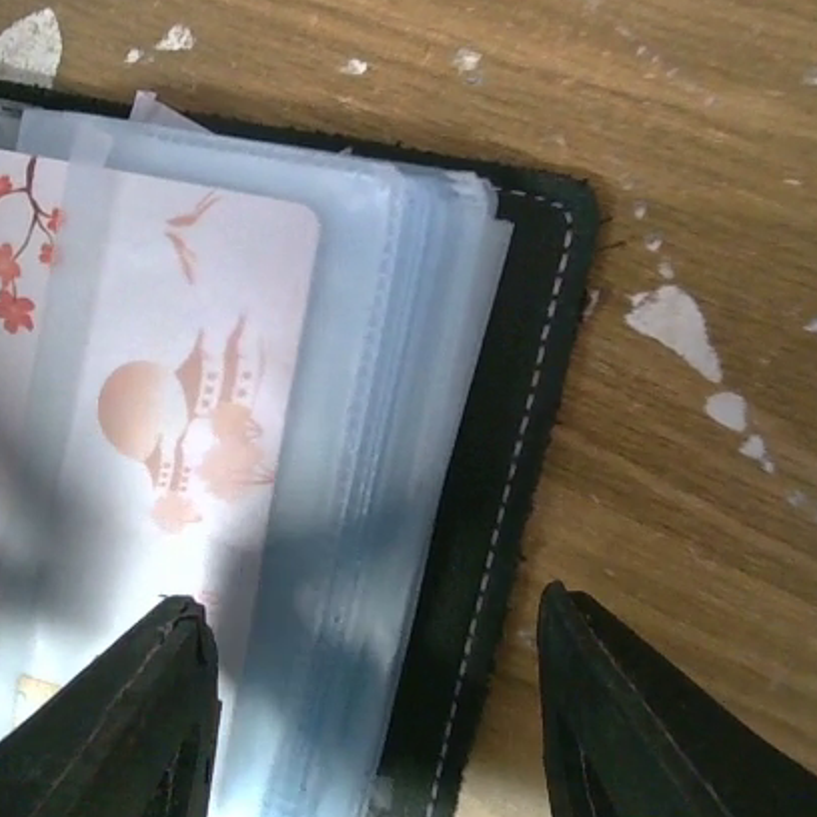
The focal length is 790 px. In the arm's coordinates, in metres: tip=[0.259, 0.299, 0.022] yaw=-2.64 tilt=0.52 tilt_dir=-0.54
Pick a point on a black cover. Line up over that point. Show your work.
Black cover: at (515, 397)
Going straight down, the gripper lands at: (382, 633)
Gap right in the image ≈ 0.016 m
Gap up in the image ≈ 0.029 m
Image right, in the arm's axes = (cos(yaw), sin(yaw)) = (cos(-2.64), sin(-2.64)) = (-0.877, -0.481)
Image up, in the arm's axes = (-sin(yaw), cos(yaw)) = (0.481, -0.877)
Move = gap right × image right + gap up × image up = 0.016 × (-0.877, -0.481) + 0.029 × (0.481, -0.877) = (0.000, -0.033) m
Target = tip + move = (0.259, 0.299) + (0.000, -0.033) = (0.259, 0.266) m
Length of the move = √(0.000² + (-0.033)²) = 0.033 m
Already lined up (within 0.02 m)? 0.033 ≥ 0.02, so no
